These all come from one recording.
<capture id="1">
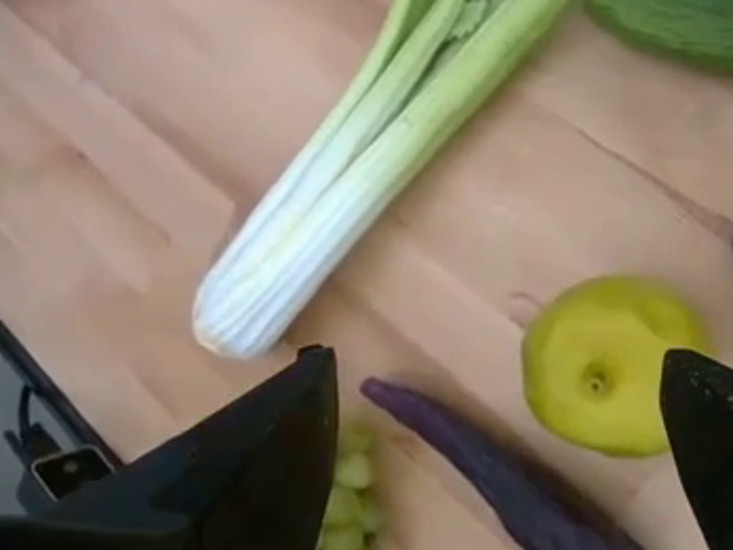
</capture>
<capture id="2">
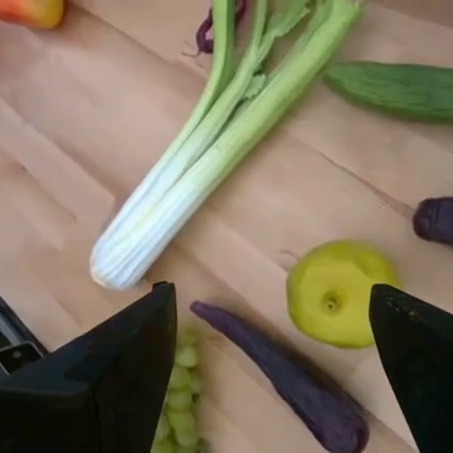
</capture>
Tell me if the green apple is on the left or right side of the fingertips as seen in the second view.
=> right
